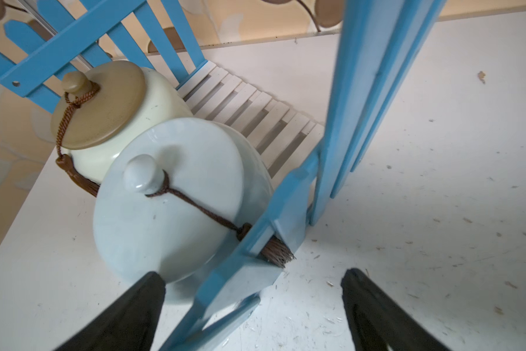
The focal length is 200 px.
Using the gripper's own axes, the move from the fingertips to the white-blue jar at (177, 200) is 0.044 m left, 0.021 m up and 0.034 m forward.
